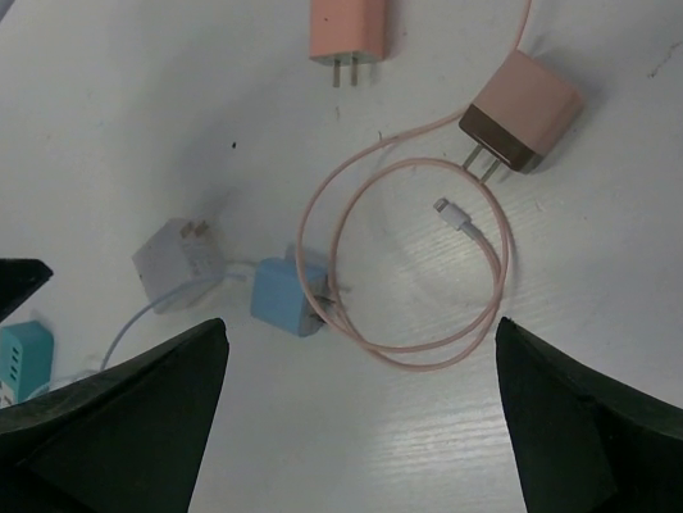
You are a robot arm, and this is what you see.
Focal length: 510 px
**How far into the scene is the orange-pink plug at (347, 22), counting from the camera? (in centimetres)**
28.2cm.

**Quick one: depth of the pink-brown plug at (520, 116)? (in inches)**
9.1in.

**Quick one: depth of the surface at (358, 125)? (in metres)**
0.314m.

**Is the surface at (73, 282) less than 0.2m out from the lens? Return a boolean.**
False

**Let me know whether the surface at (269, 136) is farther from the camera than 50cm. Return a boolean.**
False

